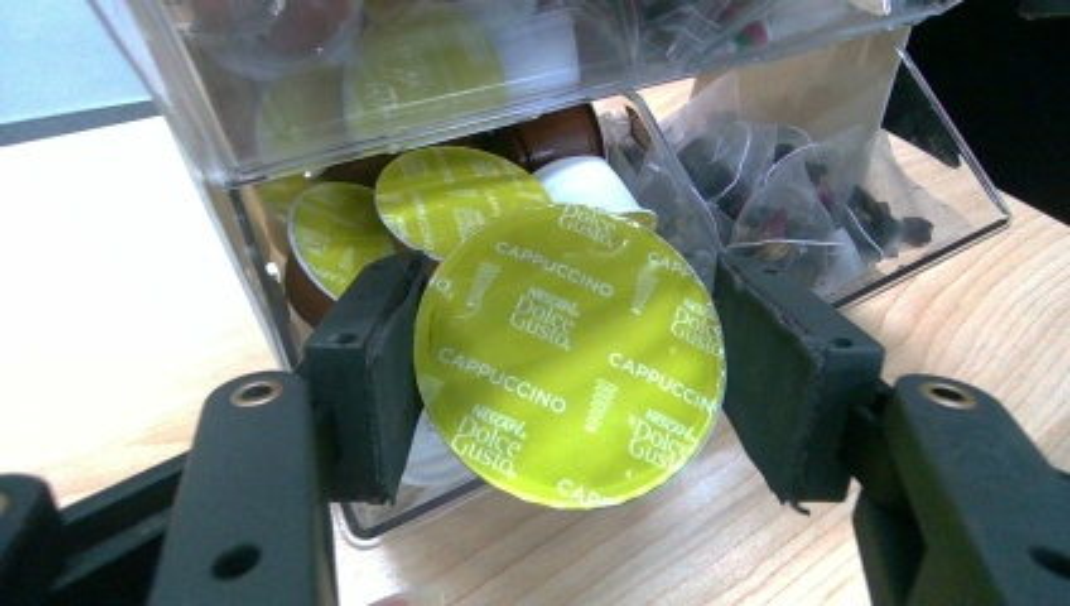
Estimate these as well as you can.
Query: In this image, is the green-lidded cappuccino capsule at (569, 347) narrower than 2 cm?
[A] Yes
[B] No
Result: [B]
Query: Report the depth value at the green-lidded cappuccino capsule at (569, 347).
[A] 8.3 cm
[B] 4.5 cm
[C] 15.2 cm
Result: [A]
